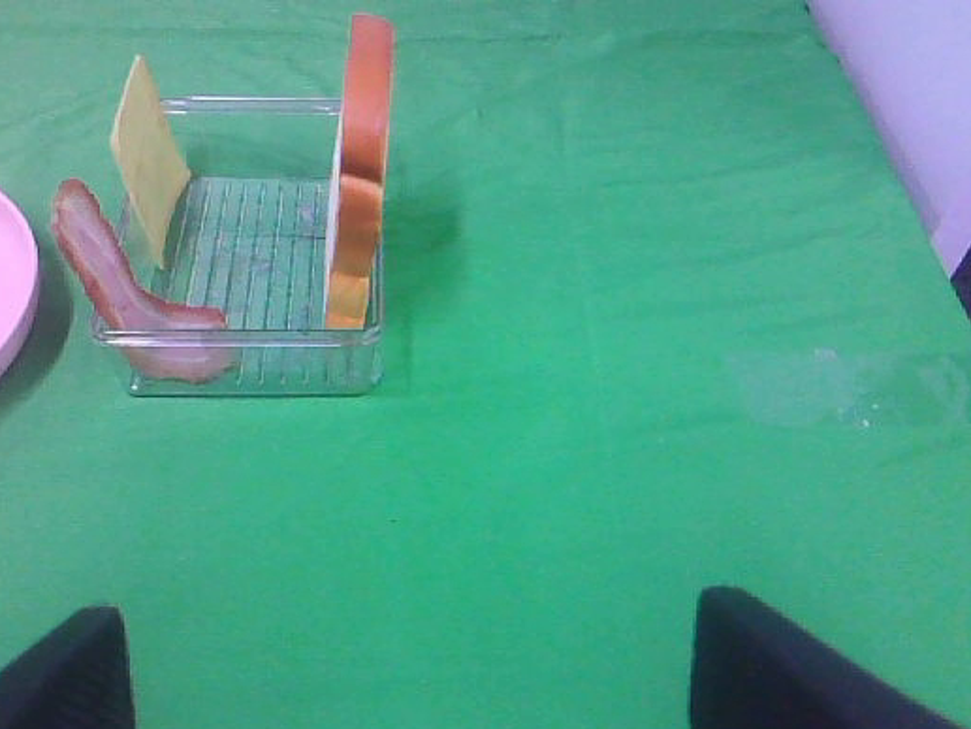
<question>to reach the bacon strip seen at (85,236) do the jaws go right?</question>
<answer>No.</answer>
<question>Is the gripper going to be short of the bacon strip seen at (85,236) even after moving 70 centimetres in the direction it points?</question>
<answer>No.</answer>
